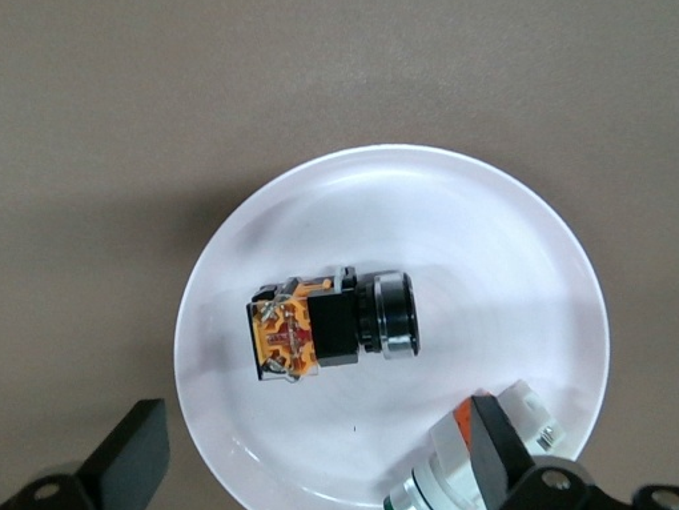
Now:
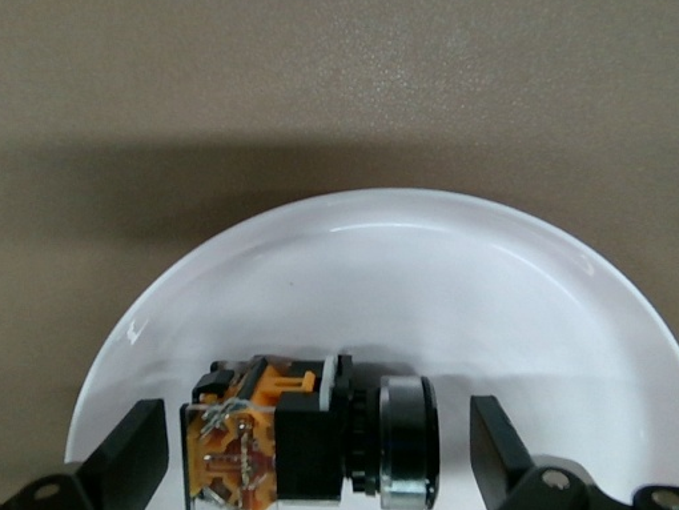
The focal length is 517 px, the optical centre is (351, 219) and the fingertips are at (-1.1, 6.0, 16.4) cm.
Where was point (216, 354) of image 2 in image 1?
[261, 282]
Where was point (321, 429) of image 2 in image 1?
[338, 307]
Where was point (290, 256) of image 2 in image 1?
[304, 205]
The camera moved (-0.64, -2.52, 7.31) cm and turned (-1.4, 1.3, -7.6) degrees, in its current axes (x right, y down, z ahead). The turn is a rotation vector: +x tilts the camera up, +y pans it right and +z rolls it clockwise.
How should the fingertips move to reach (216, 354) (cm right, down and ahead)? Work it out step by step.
Same point in image 1: (261, 282)
Lens distortion: small
With the camera's turn undone = (261, 282) rotated by (1.4, -1.3, 7.6) degrees = (242, 256)
Shift in y = 256 - 354 = -98 px
Pixels from centre = 256 - 219 = 37 px
Depth = (focal length * move down - pixels from centre * move ahead) / shift = (517 * (-2.52) - 37 * 7.31) / (-98) = (-1302.84 - 270.47) / (-98) = -1573.31 / (-98) = 16.1 cm
Right of the camera = (x - centre x) * depth / focal length = (216 - 351) * 16.1 / 517 = -4.2 cm
Down from the camera = (y - centre y) * depth / focal length = (354 - 219) * 16.1 / 517 = 4.2 cm
From the fingertips = (right, down, depth) - fingertips = (-4.2, 4.2, 16.1) - (-1.1, 6.0, 16.4) = (-3.1, -1.8, -0.3) cm
Is that point where the fingertips would close? no
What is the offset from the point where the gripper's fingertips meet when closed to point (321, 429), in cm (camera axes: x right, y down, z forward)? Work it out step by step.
Same point in image 1: (338, 307)
Lens distortion: small
With the camera's turn undone = (338, 307) rotated by (1.4, -1.3, 7.6) degrees = (316, 291)
Shift in y = 291 - 429 = -138 px
Pixels from centre = 291 - 219 = 72 px
Depth = (focal length * move down - pixels from centre * move ahead) / shift = (517 * (-2.52) - 72 * 7.31) / (-138) = (-1302.84 - 526.32) / (-138) = -1829.16 / (-138) = 13.3 cm
Right of the camera = (x - centre x) * depth / focal length = (321 - 351) * 13.3 / 517 = -0.8 cm
Down from the camera = (y - centre y) * depth / focal length = (429 - 219) * 13.3 / 517 = 5.4 cm
From the fingertips = (right, down, depth) - fingertips = (-0.8, 5.4, 13.3) - (-1.1, 6.0, 16.4) = (0.3, -0.6, -3.1) cm
Is that point where the fingertips would close? maybe
